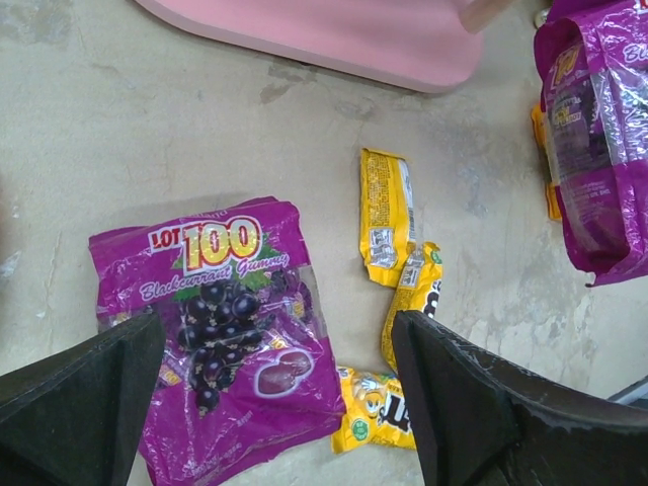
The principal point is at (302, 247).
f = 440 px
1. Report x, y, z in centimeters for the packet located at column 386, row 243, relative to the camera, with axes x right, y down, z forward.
(7.3, -0.3, 38.1)
